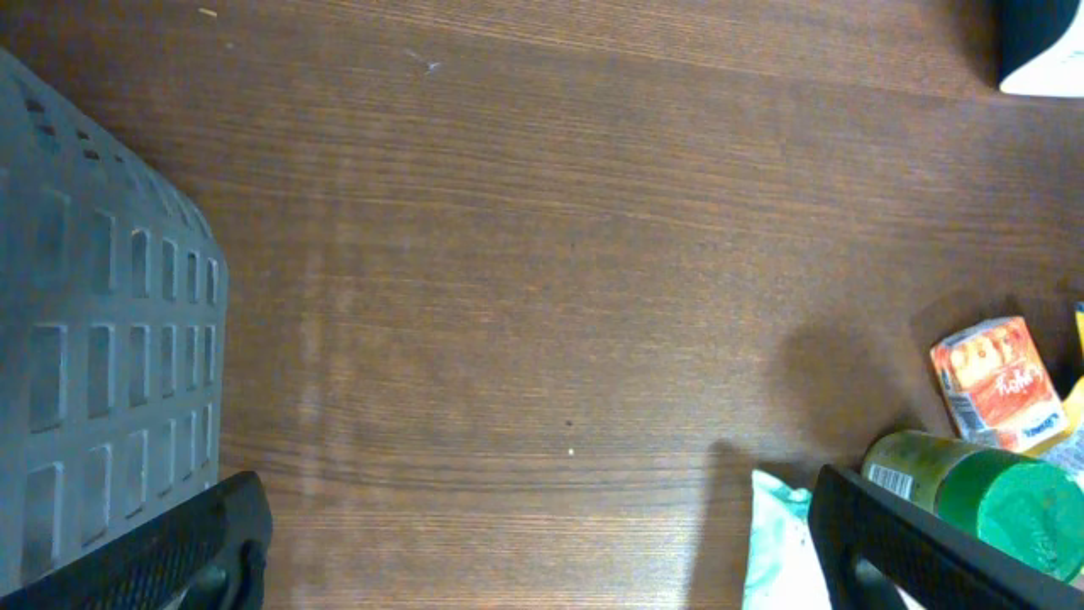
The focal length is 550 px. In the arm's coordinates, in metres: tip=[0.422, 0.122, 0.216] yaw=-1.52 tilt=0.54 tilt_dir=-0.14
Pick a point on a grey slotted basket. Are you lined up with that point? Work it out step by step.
Grey slotted basket: at (114, 278)
Where the gripper would land: (495, 391)
Error right in the picture ≈ -0.132 m
Error up in the picture ≈ 0.048 m
Picture right, in the arm's axes = (cos(yaw), sin(yaw)) = (cos(-1.52), sin(-1.52)) = (0.051, -0.999)
Picture up, in the arm's axes = (-sin(yaw), cos(yaw)) = (0.999, 0.051)
Move = error right × picture right + error up × picture up = -0.132 × (0.051, -0.999) + 0.048 × (0.999, 0.051) = (0.041, 0.134) m
New position = tip + move = (0.422, 0.122) + (0.041, 0.134) = (0.463, 0.256) m
Distance to move = √(0.041² + 0.134²) = 0.140 m
Lined up (within 0.02 m)? 0.140 ≥ 0.02, so no
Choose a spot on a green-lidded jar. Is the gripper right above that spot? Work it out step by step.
Green-lidded jar: at (1003, 493)
Where the gripper would land: (495, 391)
Error right in the picture ≈ 0.248 m
Error up in the picture ≈ -0.044 m
Picture right, in the arm's axes = (cos(yaw), sin(yaw)) = (cos(-1.52), sin(-1.52)) = (0.051, -0.999)
Picture up, in the arm's axes = (-sin(yaw), cos(yaw)) = (0.999, 0.051)
Move = error right × picture right + error up × picture up = 0.248 × (0.051, -0.999) + (-0.044) × (0.999, 0.051) = (-0.031, -0.250) m
New position = tip + move = (0.422, 0.122) + (-0.031, -0.250) = (0.391, -0.128) m
Distance to move = √((-0.031)² + (-0.250)²) = 0.252 m
Lined up (within 0.02 m)? 0.252 ≥ 0.02, so no
